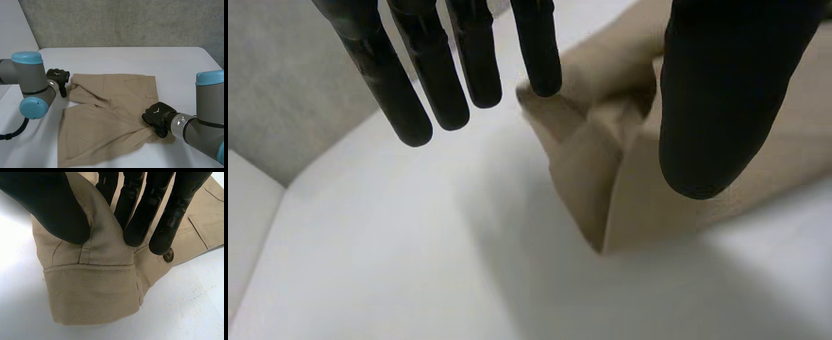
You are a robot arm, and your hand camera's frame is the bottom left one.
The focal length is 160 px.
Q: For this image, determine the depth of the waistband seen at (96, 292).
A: 11.5 centimetres.
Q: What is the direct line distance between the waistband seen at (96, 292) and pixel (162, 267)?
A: 10.5 centimetres.
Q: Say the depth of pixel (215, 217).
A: 27.8 centimetres.
